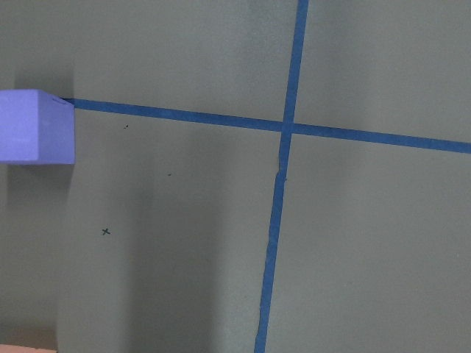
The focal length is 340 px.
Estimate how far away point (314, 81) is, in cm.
33.4
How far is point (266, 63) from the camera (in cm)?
33.6
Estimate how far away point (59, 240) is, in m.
0.340
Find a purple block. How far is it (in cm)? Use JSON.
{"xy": [37, 119], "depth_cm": 28.1}
